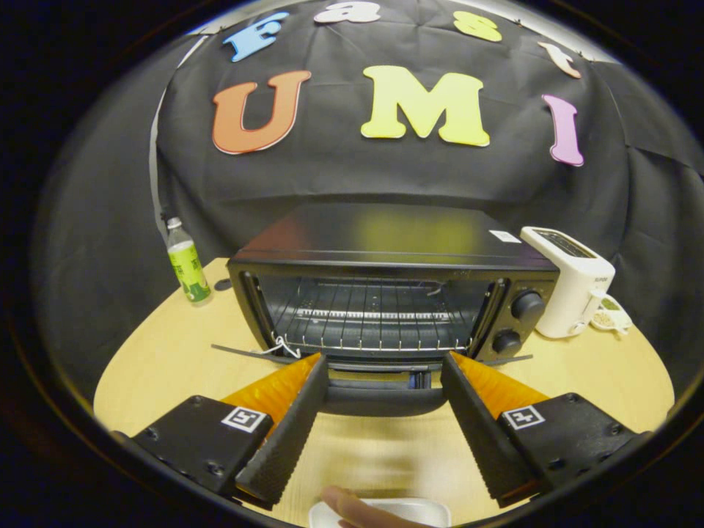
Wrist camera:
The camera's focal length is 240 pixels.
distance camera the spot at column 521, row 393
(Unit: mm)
72 mm

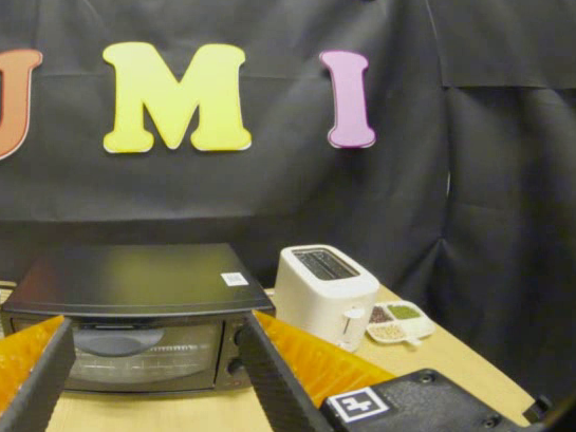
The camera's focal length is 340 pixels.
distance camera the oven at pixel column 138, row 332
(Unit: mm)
328 mm

